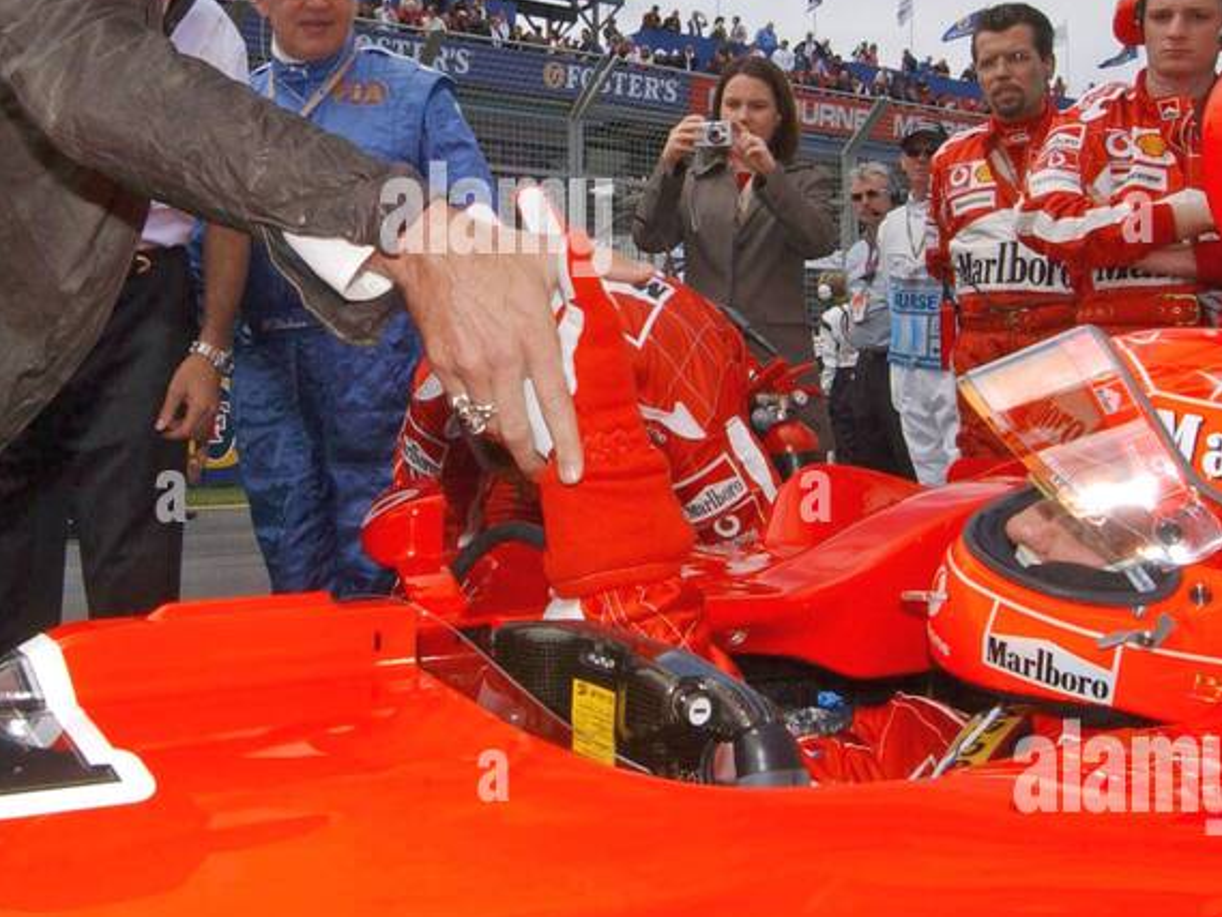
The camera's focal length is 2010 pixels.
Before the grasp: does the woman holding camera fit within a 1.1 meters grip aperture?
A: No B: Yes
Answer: B
